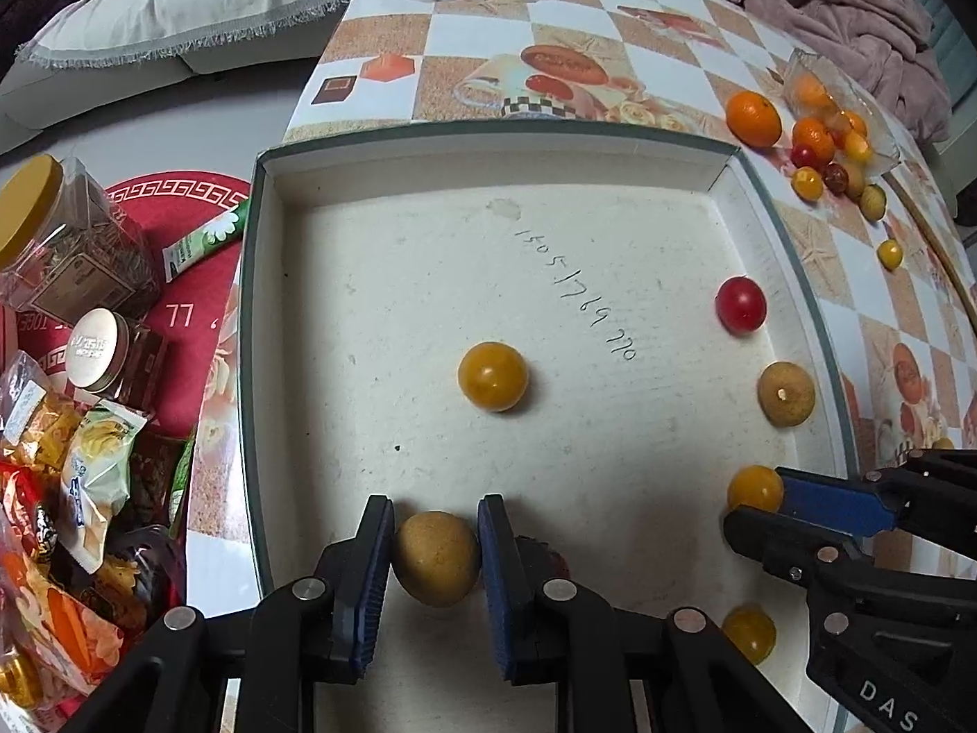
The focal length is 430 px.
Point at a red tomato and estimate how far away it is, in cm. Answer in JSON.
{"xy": [740, 302], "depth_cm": 13.3}
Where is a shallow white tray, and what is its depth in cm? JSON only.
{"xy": [266, 339], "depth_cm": 13.0}
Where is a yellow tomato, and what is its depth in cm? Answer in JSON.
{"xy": [492, 375], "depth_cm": 12.2}
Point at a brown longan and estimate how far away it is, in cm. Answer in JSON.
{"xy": [436, 556], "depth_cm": 10.2}
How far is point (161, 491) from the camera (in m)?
0.282
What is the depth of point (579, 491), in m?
0.133
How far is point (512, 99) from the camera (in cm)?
18.0
